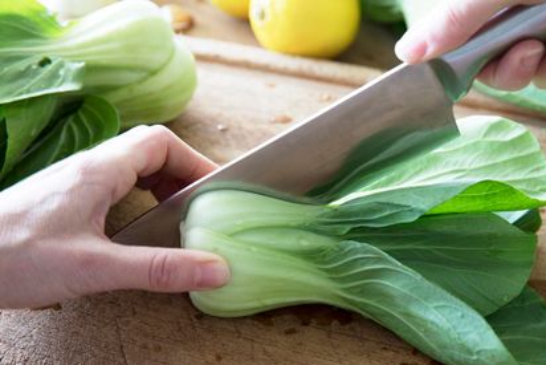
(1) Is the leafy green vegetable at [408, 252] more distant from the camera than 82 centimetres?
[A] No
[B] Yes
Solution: A
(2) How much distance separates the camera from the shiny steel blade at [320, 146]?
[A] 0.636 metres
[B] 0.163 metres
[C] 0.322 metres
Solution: A
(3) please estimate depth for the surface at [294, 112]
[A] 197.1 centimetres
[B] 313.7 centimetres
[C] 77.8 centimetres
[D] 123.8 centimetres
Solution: C
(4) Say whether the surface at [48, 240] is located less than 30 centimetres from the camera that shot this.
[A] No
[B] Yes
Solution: A
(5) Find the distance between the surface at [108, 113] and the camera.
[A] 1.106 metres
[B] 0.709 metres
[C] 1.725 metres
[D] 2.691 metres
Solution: B
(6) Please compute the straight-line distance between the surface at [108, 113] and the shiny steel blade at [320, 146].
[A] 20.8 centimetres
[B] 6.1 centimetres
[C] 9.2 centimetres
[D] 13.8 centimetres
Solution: D
